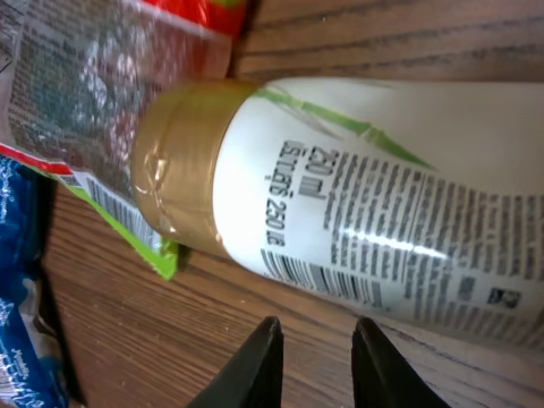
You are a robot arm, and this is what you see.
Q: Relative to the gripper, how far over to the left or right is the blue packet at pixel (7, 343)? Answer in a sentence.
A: To line the gripper up with the blue packet at pixel (7, 343), it needs to move 17.1 centimeters left.
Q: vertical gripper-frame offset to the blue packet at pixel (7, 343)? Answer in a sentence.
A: In the gripper's frame, the blue packet at pixel (7, 343)'s up/down displacement from the approach line is 8.4 centimeters down.
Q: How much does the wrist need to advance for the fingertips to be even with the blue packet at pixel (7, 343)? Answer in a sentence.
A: Looking down the gripper's axis, the fingertips are behind the blue packet at pixel (7, 343) by 7.8 centimeters.
